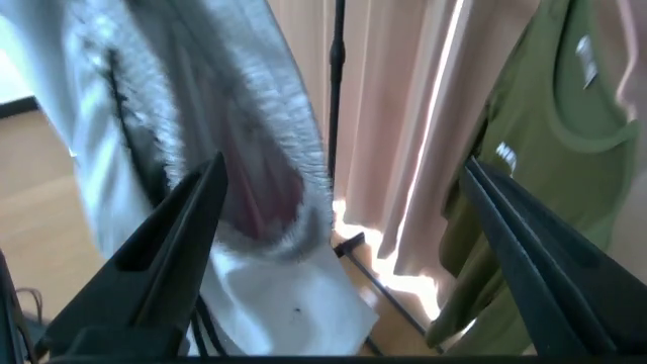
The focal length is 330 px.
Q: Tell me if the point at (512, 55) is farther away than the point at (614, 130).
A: yes
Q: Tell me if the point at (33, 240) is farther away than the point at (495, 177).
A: yes
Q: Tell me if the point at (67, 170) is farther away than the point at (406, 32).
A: yes
